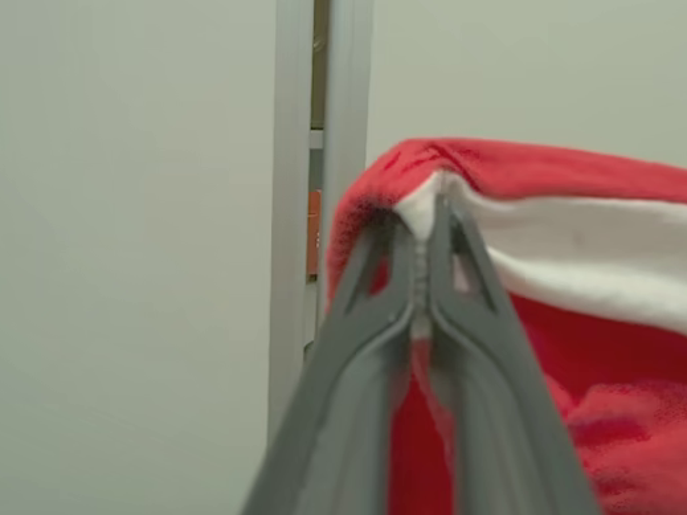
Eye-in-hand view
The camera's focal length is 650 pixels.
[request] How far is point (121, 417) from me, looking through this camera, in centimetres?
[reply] 55.9
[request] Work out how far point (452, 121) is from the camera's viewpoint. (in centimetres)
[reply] 59.6
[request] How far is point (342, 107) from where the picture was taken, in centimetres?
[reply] 56.2
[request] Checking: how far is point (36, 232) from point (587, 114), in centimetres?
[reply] 52.2
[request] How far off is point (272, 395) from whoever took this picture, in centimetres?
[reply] 60.0
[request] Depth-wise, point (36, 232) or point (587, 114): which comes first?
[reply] point (36, 232)
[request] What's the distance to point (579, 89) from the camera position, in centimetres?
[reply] 63.7
